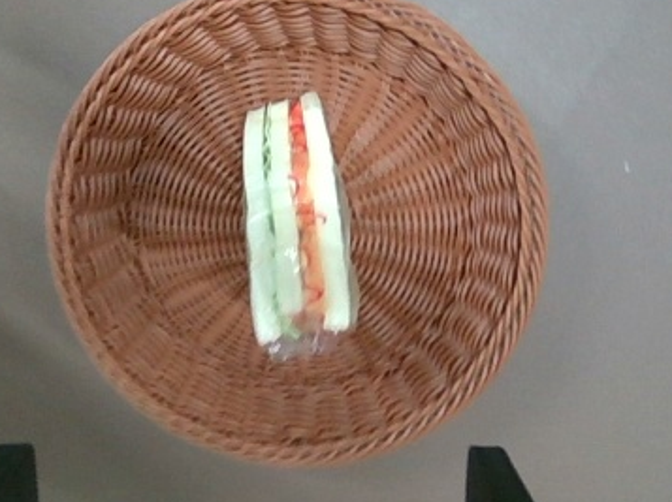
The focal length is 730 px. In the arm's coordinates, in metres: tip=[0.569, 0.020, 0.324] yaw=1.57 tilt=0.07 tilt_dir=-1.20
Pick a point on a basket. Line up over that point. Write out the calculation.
Basket: pixel (458, 61)
Spot straight below the gripper: (311, 246)
Gap right in the image ≈ 0.078 m
Gap up in the image ≈ 0.093 m
Image right, in the arm's axes = (cos(yaw), sin(yaw)) = (cos(1.57), sin(1.57)) = (0.001, 1.000)
Image up, in the arm's axes = (-sin(yaw), cos(yaw)) = (-1.000, 0.001)
Move = gap right × image right + gap up × image up = 0.078 × (0.001, 1.000) + 0.093 × (-1.000, 0.001) = (-0.093, 0.078) m
Target = tip + move = (0.569, 0.020) + (-0.093, 0.078) = (0.476, 0.098) m
Length of the move = √((-0.093)² + 0.078²) = 0.121 m
Lined up before the move (within 0.02 m)? 0.121 ≥ 0.02, so no
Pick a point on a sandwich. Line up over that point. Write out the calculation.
Sandwich: pixel (300, 219)
Spot straight below the gripper: (311, 246)
Gap right in the image ≈ -0.006 m
Gap up in the image ≈ 0.013 m
Image right, in the arm's axes = (cos(yaw), sin(yaw)) = (cos(1.57), sin(1.57)) = (0.001, 1.000)
Image up, in the arm's axes = (-sin(yaw), cos(yaw)) = (-1.000, 0.001)
Move = gap right × image right + gap up × image up = -0.006 × (0.001, 1.000) + 0.013 × (-1.000, 0.001) = (-0.013, -0.006) m
Target = tip + move = (0.569, 0.020) + (-0.013, -0.006) = (0.556, 0.014) m
Length of the move = √((-0.013)² + (-0.006)²) = 0.014 m
Lined up before the move (within 0.02 m)? 0.014 < 0.02, so yes
